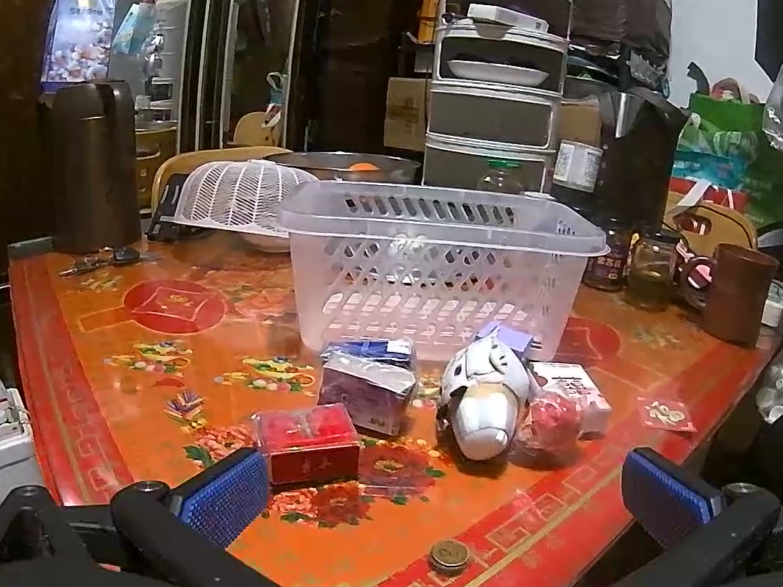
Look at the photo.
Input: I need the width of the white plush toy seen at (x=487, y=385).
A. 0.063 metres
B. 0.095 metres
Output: A
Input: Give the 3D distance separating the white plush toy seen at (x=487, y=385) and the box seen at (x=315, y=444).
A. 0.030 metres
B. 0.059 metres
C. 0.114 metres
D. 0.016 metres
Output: C
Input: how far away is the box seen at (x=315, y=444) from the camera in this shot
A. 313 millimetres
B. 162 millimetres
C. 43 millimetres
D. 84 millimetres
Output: A
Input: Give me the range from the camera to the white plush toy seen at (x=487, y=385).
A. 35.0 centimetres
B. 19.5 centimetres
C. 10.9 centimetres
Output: A
